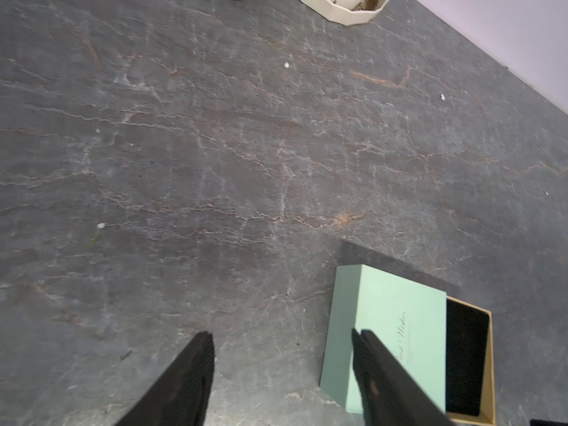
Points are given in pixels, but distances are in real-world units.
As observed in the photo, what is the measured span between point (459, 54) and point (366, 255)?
366mm

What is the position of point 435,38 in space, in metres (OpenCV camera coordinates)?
(0.228, -0.248, 0.363)

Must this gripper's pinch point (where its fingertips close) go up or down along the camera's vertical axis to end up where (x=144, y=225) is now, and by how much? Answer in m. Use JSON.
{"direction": "up", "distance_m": 0.041}

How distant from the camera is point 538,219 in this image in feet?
1.194

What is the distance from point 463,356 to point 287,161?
0.228m

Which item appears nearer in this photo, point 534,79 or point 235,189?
point 235,189

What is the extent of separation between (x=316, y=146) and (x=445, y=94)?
242 mm

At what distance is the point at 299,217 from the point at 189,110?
126 mm

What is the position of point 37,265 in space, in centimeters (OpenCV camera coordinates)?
(-15.0, 3.0, 14.2)

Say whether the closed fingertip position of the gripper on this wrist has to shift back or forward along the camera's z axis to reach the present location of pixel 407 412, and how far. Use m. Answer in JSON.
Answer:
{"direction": "back", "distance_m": 0.036}

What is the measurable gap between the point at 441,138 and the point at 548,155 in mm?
267

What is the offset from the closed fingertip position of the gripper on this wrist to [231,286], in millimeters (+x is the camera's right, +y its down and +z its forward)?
(-38, 3, 86)

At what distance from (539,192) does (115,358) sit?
56.8 centimetres

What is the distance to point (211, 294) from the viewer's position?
0.576ft

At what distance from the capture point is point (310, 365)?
193 mm

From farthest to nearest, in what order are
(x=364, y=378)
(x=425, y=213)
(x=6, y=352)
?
(x=425, y=213) → (x=6, y=352) → (x=364, y=378)

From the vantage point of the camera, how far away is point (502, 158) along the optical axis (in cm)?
36.3

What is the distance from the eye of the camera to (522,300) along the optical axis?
0.310 m

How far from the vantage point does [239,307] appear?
181mm

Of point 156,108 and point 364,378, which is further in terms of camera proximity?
point 156,108

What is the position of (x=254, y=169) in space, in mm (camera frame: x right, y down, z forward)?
(-26, -36, 208)

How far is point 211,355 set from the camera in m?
0.094

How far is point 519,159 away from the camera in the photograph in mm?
381

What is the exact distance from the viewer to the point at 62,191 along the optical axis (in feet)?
0.504

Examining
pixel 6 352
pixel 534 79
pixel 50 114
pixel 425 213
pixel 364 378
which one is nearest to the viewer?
pixel 364 378

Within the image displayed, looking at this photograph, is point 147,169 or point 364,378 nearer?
point 364,378

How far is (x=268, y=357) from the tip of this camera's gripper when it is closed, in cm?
10.1
